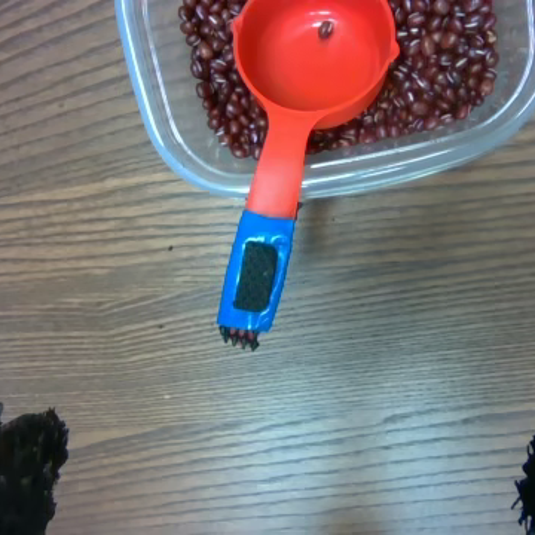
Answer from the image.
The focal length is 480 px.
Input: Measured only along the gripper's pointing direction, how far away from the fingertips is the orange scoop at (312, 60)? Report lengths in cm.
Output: 14.3 centimeters.
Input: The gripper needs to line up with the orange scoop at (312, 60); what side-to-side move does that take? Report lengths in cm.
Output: Right by 0.4 centimeters.
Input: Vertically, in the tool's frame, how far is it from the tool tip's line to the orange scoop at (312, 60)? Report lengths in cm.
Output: Up by 6.6 centimeters.
